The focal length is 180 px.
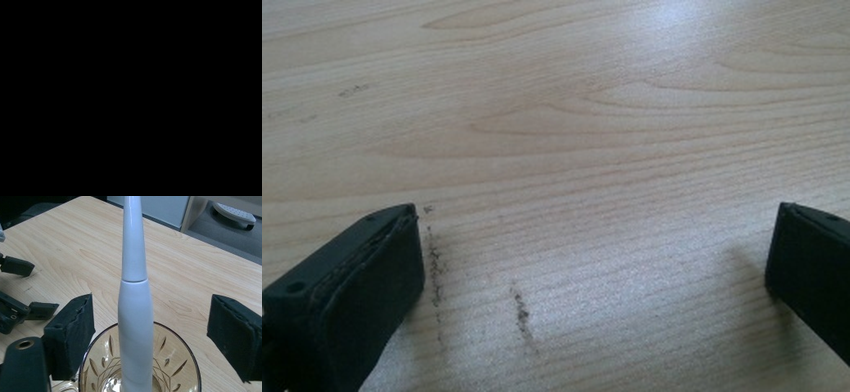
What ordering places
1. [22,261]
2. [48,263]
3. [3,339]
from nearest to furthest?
[3,339], [22,261], [48,263]

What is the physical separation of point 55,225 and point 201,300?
0.331m

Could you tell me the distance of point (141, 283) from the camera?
8.8 centimetres

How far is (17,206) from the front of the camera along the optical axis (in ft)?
4.140

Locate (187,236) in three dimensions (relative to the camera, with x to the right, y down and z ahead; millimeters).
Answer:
(125, -126, 385)

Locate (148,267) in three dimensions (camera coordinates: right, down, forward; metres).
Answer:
(0.032, -0.048, 0.318)

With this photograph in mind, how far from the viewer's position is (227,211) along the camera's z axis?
145.3cm

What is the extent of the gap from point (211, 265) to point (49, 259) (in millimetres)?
297

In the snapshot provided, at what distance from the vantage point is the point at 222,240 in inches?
53.87

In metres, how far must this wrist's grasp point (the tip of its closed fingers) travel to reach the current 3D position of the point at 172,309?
0.161

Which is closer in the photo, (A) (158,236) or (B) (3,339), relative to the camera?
(B) (3,339)

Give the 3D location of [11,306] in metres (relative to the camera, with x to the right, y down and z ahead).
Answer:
(-0.128, 0.014, 0.193)

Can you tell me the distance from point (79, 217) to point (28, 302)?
9.65 inches

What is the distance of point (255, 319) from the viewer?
0.070 meters

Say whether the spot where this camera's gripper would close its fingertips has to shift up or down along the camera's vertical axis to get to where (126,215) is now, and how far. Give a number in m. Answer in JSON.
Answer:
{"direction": "up", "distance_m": 0.043}

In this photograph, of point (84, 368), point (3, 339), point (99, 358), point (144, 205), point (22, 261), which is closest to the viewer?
point (84, 368)

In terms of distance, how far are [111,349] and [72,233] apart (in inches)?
11.72

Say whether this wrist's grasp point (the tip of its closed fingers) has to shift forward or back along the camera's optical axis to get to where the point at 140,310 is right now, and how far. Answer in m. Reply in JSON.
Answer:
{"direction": "back", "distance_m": 0.023}

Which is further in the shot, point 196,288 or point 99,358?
point 196,288

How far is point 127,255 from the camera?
0.271 ft

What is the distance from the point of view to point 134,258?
82 mm

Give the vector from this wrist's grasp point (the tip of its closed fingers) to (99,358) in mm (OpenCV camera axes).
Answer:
(-37, 43, 28)

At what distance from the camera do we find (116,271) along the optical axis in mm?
307

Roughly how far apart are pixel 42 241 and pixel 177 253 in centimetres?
26.4

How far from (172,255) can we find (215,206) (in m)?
1.535

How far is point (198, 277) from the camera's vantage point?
1.012ft

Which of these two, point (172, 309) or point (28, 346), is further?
point (172, 309)
